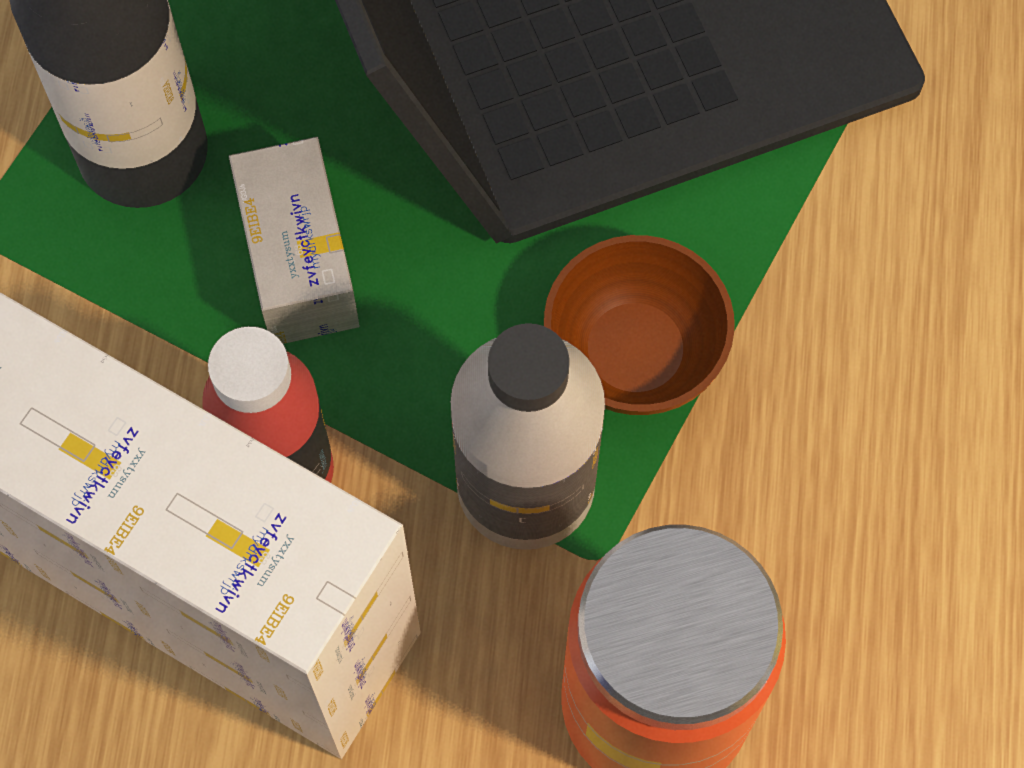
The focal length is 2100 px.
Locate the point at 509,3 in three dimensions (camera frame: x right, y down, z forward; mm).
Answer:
(-1, -176, 974)

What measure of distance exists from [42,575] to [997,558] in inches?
15.89

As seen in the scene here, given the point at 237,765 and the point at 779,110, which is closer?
the point at 237,765

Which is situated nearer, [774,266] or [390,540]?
[390,540]

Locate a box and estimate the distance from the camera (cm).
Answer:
[294, 241], 89.9 cm

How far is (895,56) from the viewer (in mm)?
965

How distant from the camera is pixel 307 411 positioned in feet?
2.692

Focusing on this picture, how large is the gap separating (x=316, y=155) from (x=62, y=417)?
213mm

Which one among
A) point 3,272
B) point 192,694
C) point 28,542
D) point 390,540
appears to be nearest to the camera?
point 390,540

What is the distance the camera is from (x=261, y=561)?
73.0 centimetres

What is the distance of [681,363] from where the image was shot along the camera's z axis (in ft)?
3.019

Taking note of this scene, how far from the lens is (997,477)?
0.907 m

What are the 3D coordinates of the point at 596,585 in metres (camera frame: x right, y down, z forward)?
(0.030, 0.072, 0.751)

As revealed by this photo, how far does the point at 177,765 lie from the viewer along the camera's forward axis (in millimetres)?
863

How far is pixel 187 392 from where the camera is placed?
0.921m

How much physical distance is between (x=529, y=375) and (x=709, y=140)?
22.7 cm

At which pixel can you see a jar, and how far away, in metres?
(670, 651), 0.742 metres

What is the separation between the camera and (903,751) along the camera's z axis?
86.5cm

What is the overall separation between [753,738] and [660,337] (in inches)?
7.08
